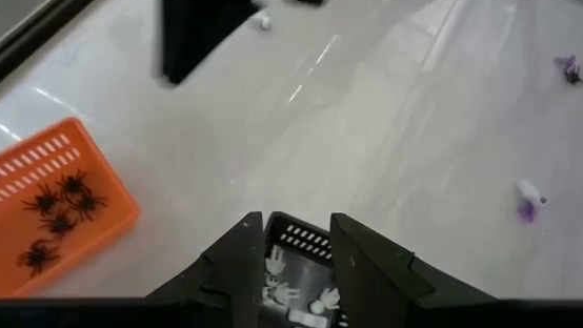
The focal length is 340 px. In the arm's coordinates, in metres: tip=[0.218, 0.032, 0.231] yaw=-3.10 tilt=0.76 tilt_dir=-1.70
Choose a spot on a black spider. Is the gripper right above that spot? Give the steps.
Black spider: at (38, 254)
Going straight down, the gripper lands at: (238, 282)
Gap right in the picture ≈ -0.181 m
Gap up in the picture ≈ 0.021 m
Picture right, in the arm's axes = (cos(yaw), sin(yaw)) = (cos(-3.10), sin(-3.10)) = (-0.999, -0.042)
Picture up, in the arm's axes = (-sin(yaw), cos(yaw)) = (0.042, -0.999)
Move = gap right × picture right + gap up × picture up = -0.181 × (-0.999, -0.042) + 0.021 × (0.042, -0.999) = (0.182, -0.013) m
Goal = tip + move = (0.218, 0.032) + (0.182, -0.013) = (0.400, 0.019) m
Length of the move = √(0.182² + (-0.013)²) = 0.182 m
Lined up (within 0.02 m)? 0.182 ≥ 0.02, so no
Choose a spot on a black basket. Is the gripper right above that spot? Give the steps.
Black basket: at (302, 240)
Going straight down, the gripper lands at: (238, 282)
Gap right in the picture ≈ 0.057 m
Gap up in the picture ≈ 0.038 m
Picture right, in the arm's axes = (cos(yaw), sin(yaw)) = (cos(-3.10), sin(-3.10)) = (-0.999, -0.042)
Picture up, in the arm's axes = (-sin(yaw), cos(yaw)) = (0.042, -0.999)
Move = gap right × picture right + gap up × picture up = 0.057 × (-0.999, -0.042) + 0.038 × (0.042, -0.999) = (-0.055, -0.040) m
Goal = tip + move = (0.218, 0.032) + (-0.055, -0.040) = (0.163, -0.008) m
Length of the move = √((-0.055)² + (-0.040)²) = 0.068 m
Lined up (within 0.02 m)? 0.068 ≥ 0.02, so no
